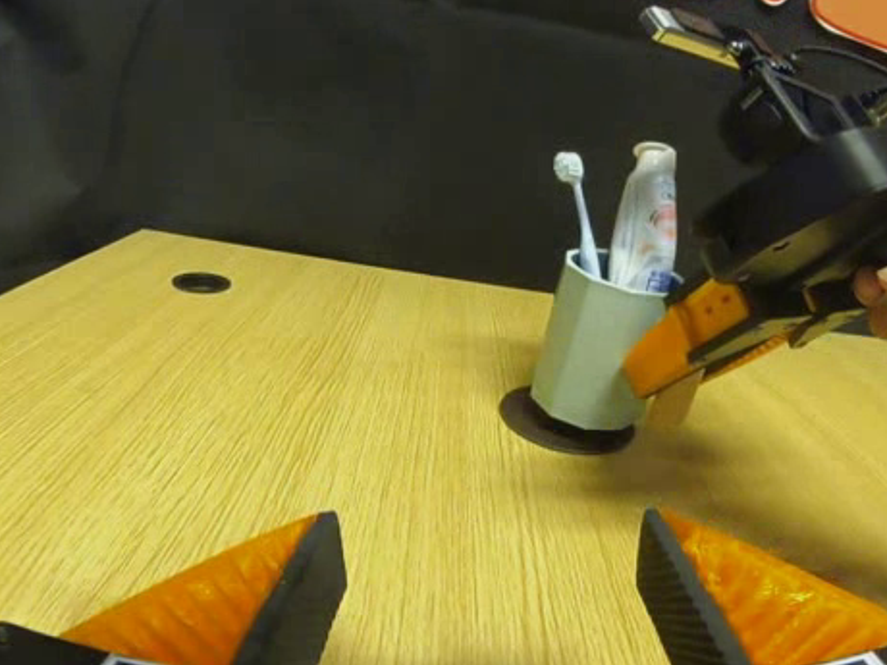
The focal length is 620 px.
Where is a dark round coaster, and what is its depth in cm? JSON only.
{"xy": [569, 438], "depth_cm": 37.6}
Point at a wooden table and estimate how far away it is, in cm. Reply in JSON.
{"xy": [128, 436], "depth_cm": 28.4}
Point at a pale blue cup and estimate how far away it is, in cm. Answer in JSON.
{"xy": [585, 344], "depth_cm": 34.5}
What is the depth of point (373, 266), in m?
0.66
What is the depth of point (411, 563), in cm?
24.3
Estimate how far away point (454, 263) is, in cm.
65.7
